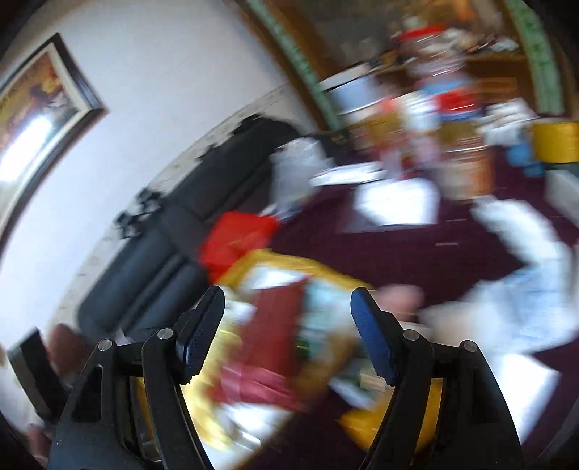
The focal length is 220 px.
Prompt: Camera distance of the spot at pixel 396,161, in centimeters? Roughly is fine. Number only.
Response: 30

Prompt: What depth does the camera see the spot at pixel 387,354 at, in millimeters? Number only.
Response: 66

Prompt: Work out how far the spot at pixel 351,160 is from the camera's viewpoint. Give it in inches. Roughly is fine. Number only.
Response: 17

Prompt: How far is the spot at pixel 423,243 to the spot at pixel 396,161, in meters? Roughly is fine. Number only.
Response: 0.14

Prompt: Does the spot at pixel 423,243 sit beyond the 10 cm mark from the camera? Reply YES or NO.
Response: YES

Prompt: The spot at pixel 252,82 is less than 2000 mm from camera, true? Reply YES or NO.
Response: YES

